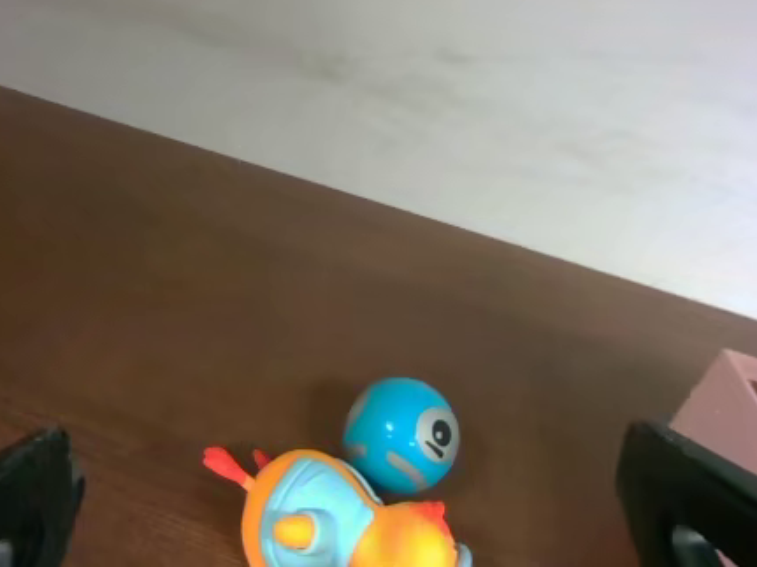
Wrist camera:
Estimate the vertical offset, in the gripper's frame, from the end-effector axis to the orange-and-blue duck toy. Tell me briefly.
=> You need 4.8 in down.
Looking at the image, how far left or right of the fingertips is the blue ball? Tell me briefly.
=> Just about 0.9 in to the right.
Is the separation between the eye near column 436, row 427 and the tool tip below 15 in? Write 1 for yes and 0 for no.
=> 1
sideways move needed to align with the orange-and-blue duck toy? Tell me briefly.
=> Something like 0.5 in to the left.
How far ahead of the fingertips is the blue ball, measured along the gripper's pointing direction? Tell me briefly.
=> 5.5 in from the fingertips.
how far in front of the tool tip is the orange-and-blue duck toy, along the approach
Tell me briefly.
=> 3.2 in more.
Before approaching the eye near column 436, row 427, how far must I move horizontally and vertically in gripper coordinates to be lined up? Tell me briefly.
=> It's 1.6 in to the right and 5.0 in down.
